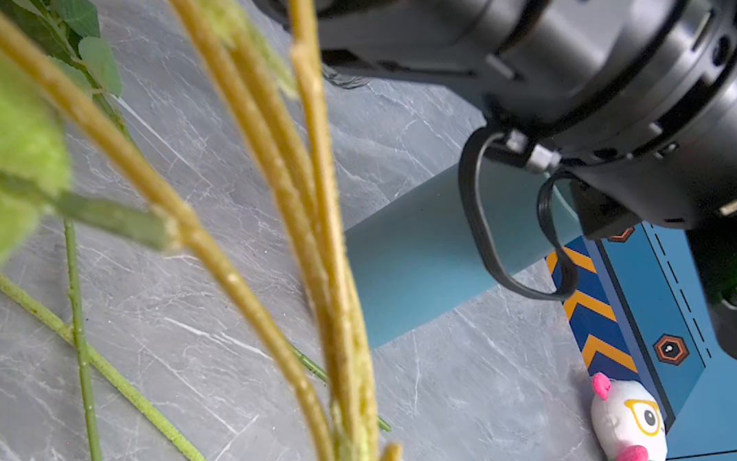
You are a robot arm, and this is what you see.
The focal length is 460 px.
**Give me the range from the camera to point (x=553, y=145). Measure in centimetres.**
12.1 centimetres

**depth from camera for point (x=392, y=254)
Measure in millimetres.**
334 millimetres

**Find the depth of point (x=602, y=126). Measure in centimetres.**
11.2 centimetres

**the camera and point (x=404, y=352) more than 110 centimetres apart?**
no

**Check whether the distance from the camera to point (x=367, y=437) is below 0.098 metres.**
yes

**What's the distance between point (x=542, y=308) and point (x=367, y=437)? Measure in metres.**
0.703 metres

